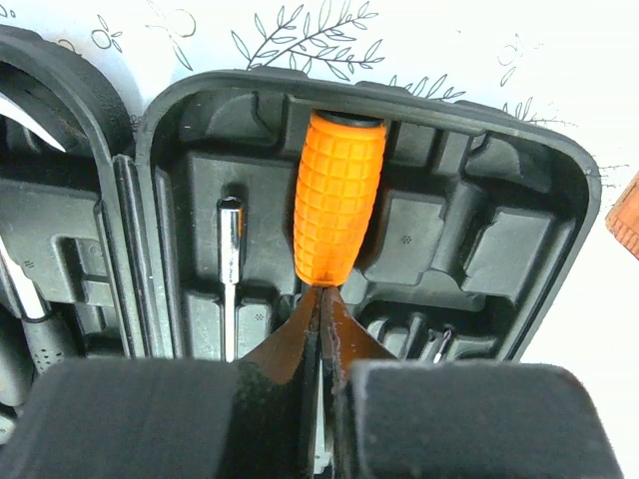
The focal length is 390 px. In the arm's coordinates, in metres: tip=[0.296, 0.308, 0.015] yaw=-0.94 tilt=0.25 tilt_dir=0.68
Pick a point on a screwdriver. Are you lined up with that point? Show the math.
Screwdriver: pixel (230, 207)
Going straight down, the gripper lands at: (322, 268)
Error right in the image ≈ -0.028 m
Error up in the image ≈ 0.041 m
Image right, in the arm's axes = (cos(yaw), sin(yaw)) = (cos(-0.94), sin(-0.94)) = (0.590, -0.808)
Image up, in the arm's axes = (-sin(yaw), cos(yaw)) = (0.808, 0.590)
Move = error right × image right + error up × image up = -0.028 × (0.590, -0.808) + 0.041 × (0.808, 0.590) = (0.017, 0.047) m
Goal = tip + move = (0.296, 0.308) + (0.017, 0.047) = (0.313, 0.355) m
Length of the move = √(0.017² + 0.047²) = 0.050 m
Lined up (within 0.02 m)? 0.050 ≥ 0.02, so no
